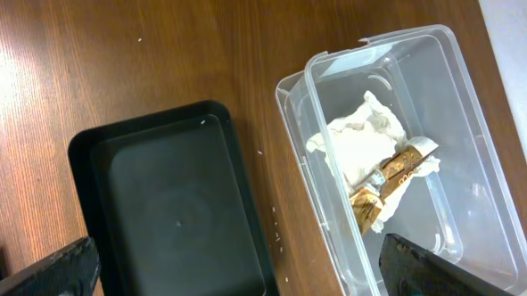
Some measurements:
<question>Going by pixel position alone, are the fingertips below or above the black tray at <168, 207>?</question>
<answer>below</answer>
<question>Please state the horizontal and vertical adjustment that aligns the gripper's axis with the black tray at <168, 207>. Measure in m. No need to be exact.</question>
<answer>left by 0.09 m and down by 0.15 m</answer>
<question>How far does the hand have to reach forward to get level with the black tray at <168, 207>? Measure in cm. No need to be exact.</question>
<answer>about 22 cm</answer>
